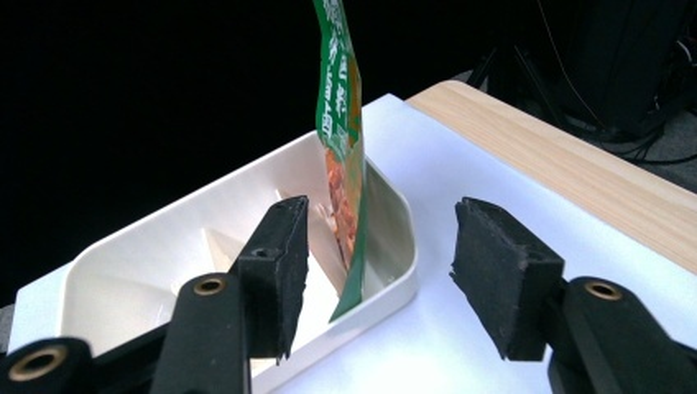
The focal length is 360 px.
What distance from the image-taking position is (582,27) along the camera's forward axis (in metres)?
1.071

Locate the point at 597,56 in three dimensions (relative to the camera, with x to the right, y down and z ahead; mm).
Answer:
(766, -431, 1088)

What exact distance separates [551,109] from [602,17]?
310 mm

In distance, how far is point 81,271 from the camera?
267 mm

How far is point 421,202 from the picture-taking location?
350 millimetres

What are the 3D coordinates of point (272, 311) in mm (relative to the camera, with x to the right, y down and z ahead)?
(-15, 23, 73)

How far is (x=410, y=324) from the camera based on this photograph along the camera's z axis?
270 millimetres

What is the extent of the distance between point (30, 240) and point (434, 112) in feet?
3.508

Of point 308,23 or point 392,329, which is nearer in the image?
point 392,329

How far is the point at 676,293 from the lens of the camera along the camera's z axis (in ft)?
0.789

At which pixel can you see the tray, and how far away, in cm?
(156, 250), 29.9 cm

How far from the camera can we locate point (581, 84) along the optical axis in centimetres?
118.0

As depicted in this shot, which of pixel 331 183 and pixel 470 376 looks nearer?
pixel 470 376

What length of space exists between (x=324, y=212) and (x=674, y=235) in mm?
299

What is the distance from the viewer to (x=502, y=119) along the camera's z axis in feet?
1.445

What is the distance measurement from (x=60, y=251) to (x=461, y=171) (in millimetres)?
1112

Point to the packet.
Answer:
[344,155]

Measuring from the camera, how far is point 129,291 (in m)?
0.299

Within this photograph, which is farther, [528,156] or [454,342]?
[528,156]
